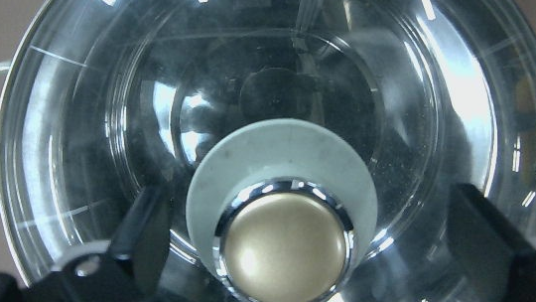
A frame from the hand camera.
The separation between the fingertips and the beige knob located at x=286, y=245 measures 2.4 cm.
